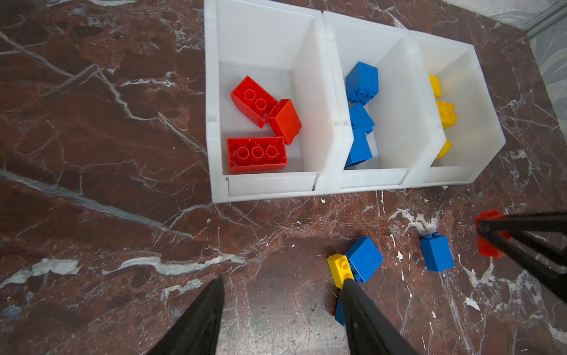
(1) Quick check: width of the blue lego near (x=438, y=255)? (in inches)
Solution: I'd estimate 1.4 in.
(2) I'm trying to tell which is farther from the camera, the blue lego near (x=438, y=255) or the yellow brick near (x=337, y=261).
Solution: I'd go with the blue lego.
